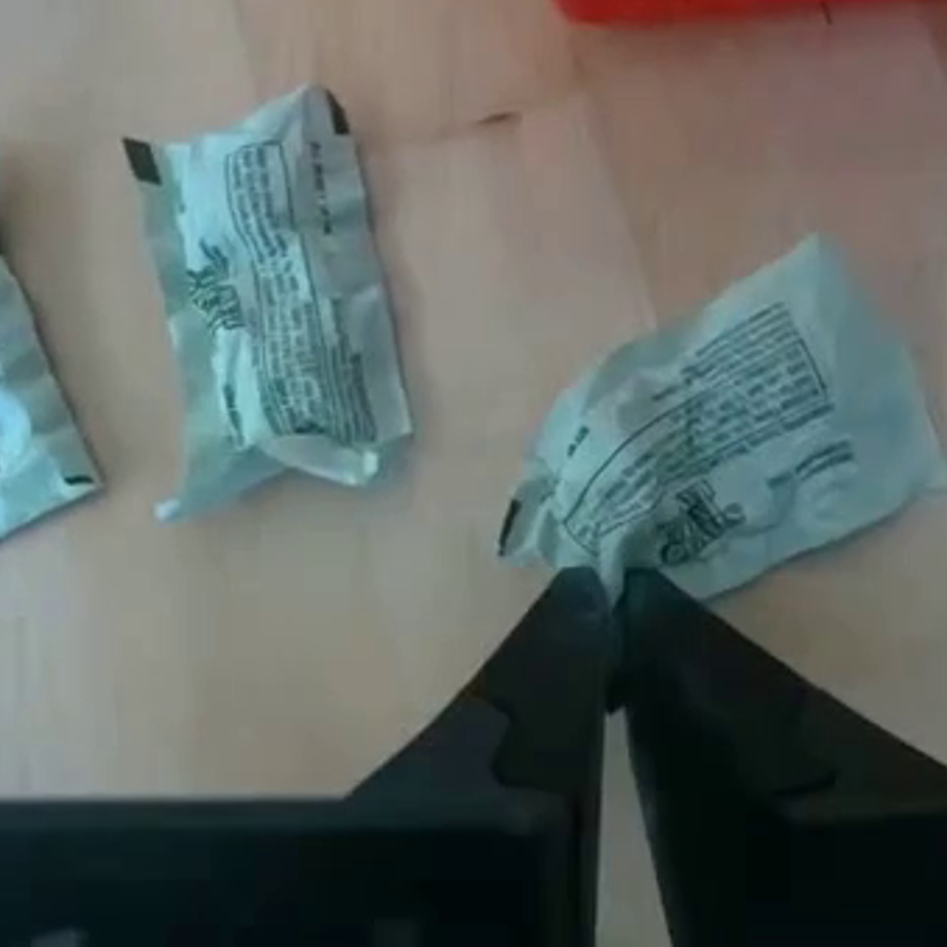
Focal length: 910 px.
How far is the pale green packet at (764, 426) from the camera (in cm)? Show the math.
True size ~ 5.2 cm
Edges: (536, 561), (903, 346)
Size in pixels = sqrt((903 - 536)**2 + (561 - 346)**2) = 425 px
Depth = focal length * true size / size in pixels = 910 * 5.2 / 425 = 11.1 cm
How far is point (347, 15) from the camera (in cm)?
12.4
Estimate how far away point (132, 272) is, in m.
0.121
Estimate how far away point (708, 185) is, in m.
0.117
